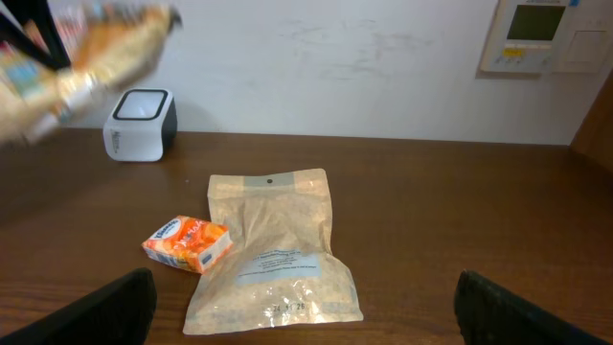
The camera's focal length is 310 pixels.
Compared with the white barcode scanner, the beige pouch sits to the right in the photo.
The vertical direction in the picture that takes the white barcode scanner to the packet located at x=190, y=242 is down.
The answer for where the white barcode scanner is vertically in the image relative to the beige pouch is up.
